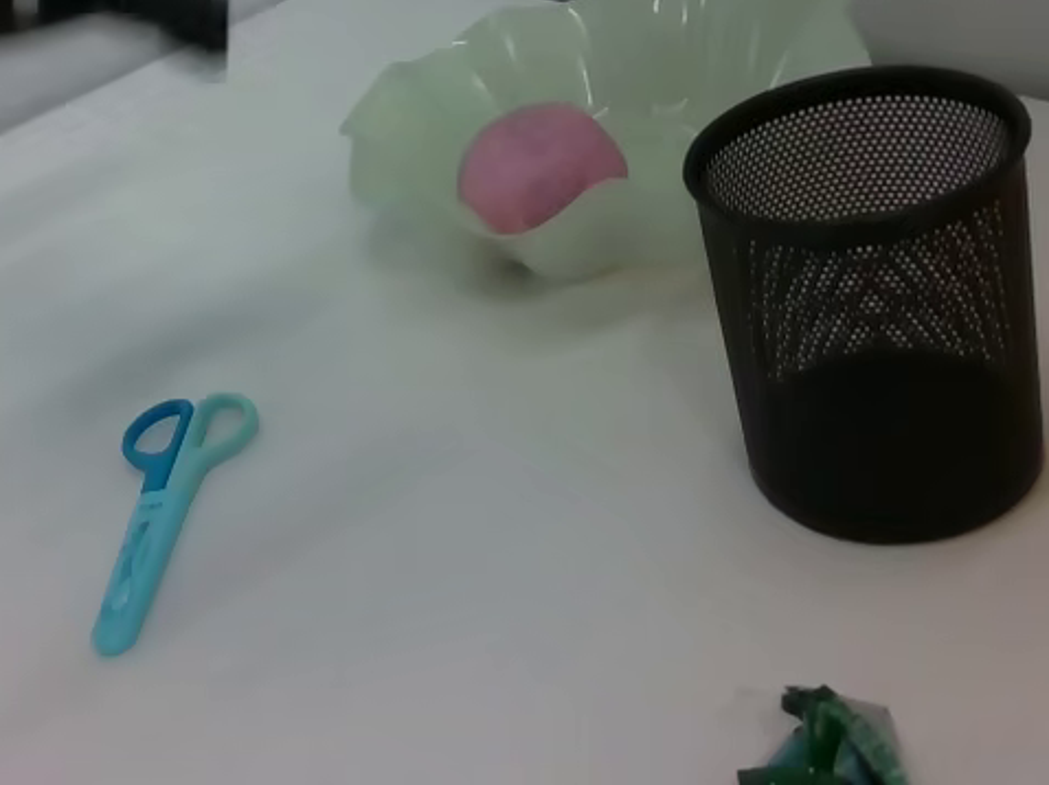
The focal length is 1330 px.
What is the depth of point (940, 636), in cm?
32.8
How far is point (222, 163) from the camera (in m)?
0.729
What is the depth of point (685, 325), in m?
0.470
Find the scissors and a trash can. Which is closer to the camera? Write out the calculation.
Scissors: pixel (178, 468), depth: about 47.6 cm
Trash can: pixel (889, 150), depth: about 37.2 cm
Depths: 37.2 < 47.6
Closer: trash can
